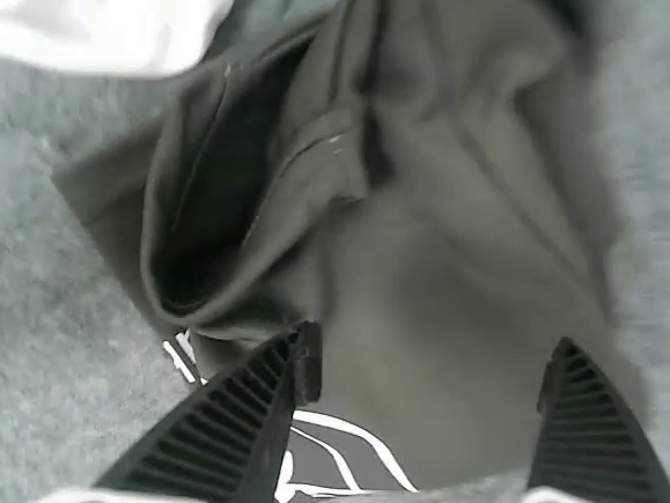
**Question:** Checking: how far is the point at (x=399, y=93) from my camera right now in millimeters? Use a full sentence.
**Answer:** The range from the camera to the point at (x=399, y=93) is 158mm.

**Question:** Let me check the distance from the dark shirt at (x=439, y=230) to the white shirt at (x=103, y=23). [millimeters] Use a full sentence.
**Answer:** The real-world distance between the dark shirt at (x=439, y=230) and the white shirt at (x=103, y=23) is approximately 122mm.

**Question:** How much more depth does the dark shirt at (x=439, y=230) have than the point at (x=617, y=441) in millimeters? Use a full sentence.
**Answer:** The additional distance from the camera to the dark shirt at (x=439, y=230), beyond the point at (x=617, y=441), is 83mm.

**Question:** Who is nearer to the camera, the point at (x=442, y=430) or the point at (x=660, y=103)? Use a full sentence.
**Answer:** In the comparison between the point at (x=442, y=430) and the point at (x=660, y=103), the closer to the camera is the point at (x=660, y=103).

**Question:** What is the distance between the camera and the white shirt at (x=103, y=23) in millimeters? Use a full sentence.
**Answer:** In camera coordinates, the white shirt at (x=103, y=23) has a depth of 161mm.

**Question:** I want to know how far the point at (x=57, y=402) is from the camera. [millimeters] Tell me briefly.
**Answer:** Measured from the camera, the point at (x=57, y=402) is 211mm away.

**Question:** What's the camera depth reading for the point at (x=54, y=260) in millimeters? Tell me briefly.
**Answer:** The depth of the point at (x=54, y=260) is 190mm.

